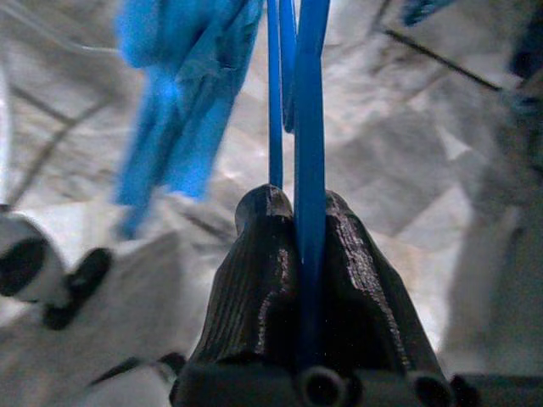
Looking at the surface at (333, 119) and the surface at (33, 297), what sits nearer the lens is the surface at (33, 297).
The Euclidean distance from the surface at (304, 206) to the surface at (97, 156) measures eighty-seven centimetres.
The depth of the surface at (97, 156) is eighty-two centimetres.
